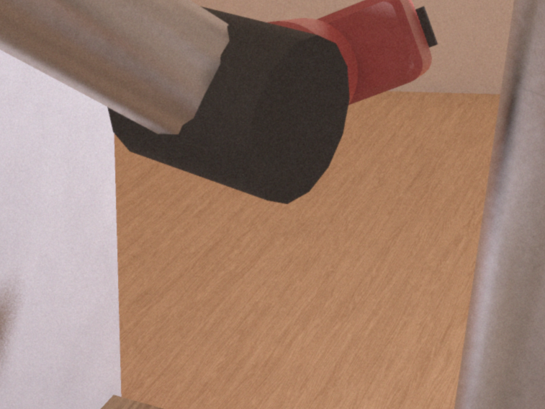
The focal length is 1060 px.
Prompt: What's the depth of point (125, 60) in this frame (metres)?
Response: 0.32

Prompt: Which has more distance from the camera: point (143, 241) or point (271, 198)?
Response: point (143, 241)

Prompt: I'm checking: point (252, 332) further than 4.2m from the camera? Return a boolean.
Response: false

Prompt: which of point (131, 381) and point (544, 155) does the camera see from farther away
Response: point (131, 381)

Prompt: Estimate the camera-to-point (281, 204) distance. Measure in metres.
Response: 2.62

